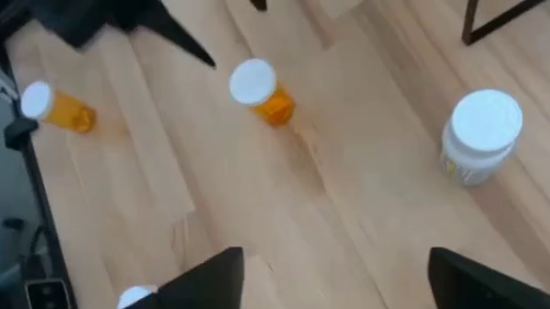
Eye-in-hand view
If the arm picks up the white cap at pixel (254, 78) and sets it down on the white bottle at pixel (485, 124), is its sideways motion in the image rightward? Answer: yes
Project the centers of the white cap at pixel (254, 78) and the white bottle at pixel (485, 124) onto the image's horizontal axis. Which end of the resulting interval, right or left, comes from the white bottle at pixel (485, 124)? Answer: right
